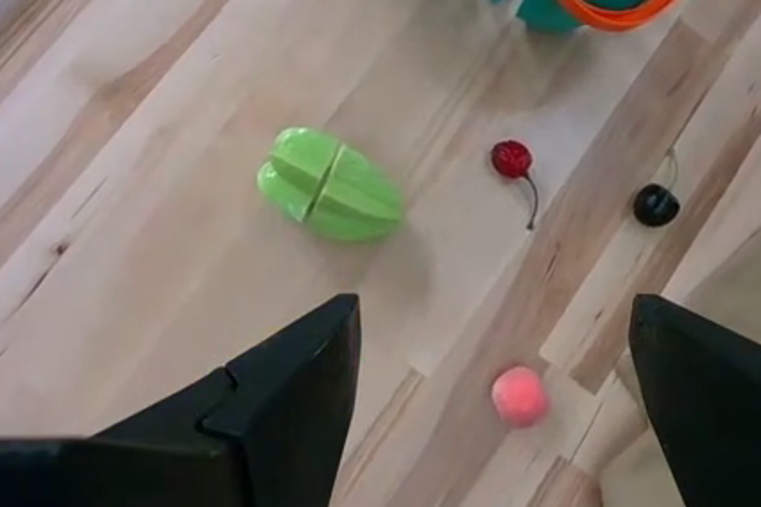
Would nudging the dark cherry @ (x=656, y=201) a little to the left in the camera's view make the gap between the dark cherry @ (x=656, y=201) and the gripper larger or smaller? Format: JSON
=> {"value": "smaller"}
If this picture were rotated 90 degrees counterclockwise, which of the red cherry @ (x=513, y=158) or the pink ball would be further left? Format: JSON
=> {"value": "the red cherry"}
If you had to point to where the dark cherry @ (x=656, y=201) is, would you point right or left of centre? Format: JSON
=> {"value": "right"}
